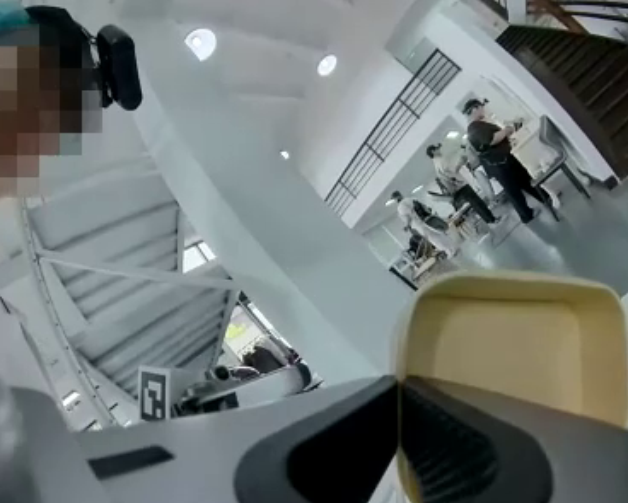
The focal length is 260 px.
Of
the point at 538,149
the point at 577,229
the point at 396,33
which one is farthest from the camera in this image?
the point at 396,33

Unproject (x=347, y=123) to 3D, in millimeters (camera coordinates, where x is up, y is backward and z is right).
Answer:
(3293, -6242, 713)

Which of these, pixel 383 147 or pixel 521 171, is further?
pixel 383 147

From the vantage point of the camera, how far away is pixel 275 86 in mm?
5308

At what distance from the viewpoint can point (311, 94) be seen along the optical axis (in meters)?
5.899

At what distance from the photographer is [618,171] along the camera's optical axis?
973 mm

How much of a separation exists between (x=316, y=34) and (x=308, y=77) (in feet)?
3.363

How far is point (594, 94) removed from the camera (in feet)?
4.208

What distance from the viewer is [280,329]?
663 mm

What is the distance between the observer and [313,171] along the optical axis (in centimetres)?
735.4

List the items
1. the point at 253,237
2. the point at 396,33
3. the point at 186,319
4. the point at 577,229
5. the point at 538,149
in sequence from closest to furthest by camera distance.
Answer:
the point at 253,237 < the point at 186,319 < the point at 577,229 < the point at 538,149 < the point at 396,33

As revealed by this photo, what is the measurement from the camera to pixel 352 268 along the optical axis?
0.629 metres

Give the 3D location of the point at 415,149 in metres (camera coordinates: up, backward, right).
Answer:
(2.403, -5.356, 2.230)

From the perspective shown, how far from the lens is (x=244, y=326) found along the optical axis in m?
5.751

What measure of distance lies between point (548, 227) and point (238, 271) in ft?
8.220

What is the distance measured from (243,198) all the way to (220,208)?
5.6 cm

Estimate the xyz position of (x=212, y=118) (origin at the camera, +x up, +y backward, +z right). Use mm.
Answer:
(377, -726, -313)

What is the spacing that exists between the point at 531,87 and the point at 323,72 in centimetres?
516.5

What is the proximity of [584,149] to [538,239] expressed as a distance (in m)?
0.914

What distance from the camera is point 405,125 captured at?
5327 mm

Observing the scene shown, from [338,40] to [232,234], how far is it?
655.8 cm

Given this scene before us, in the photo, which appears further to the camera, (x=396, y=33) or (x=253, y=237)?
(x=396, y=33)

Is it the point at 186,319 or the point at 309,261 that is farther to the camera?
the point at 186,319
